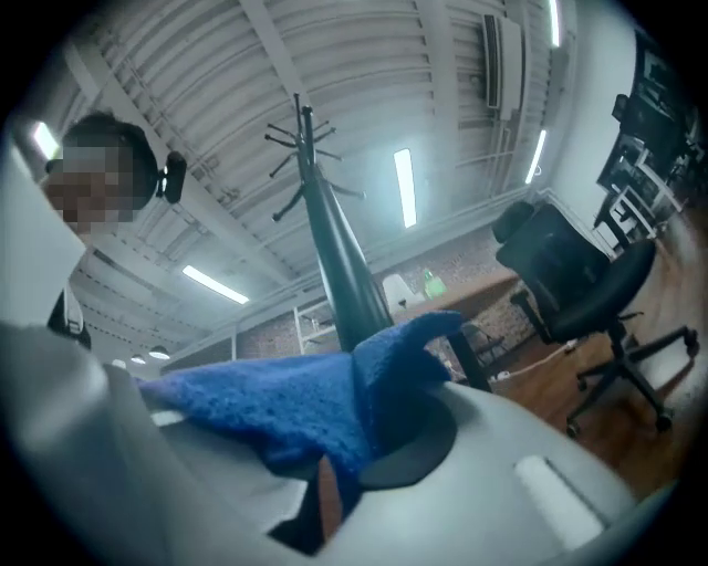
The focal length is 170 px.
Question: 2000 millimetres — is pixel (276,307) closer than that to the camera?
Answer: no

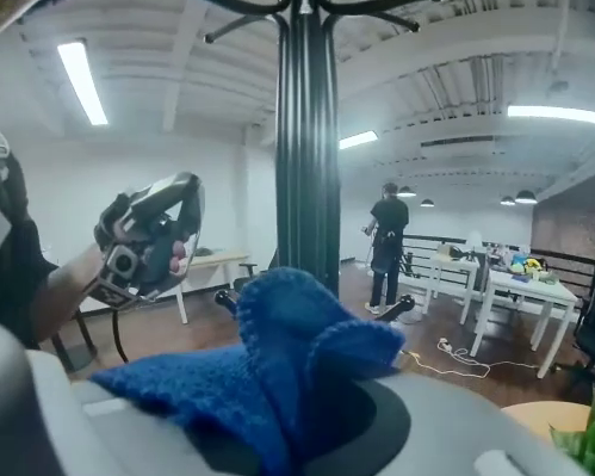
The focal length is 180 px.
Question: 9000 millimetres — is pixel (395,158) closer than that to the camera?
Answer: yes

